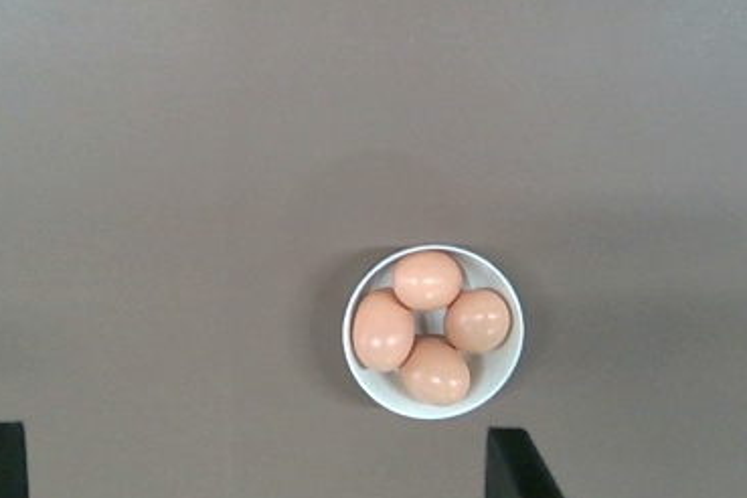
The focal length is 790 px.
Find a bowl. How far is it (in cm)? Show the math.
Pixel: (492, 369)
Edge pixels: (369, 395), (496, 268)
Size in the image = sqrt((496 - 369)**2 + (395 - 268)**2) = 180 px
Actual size ~ 12.0 cm
Distance = focal length * actual size / size in the image = 790 * 12.0 / 180 = 52.7 cm
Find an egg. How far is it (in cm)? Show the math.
Pixel: (428, 276)
Edge pixels: (393, 281), (460, 281)
Size in the image = 460 - 393 = 67 px
Actual size ~ 4.4 cm
Distance = focal length * actual size / size in the image = 790 * 4.4 / 67 = 51.9 cm
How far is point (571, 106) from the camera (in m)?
0.54
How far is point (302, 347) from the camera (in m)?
0.56
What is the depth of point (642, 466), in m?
0.57
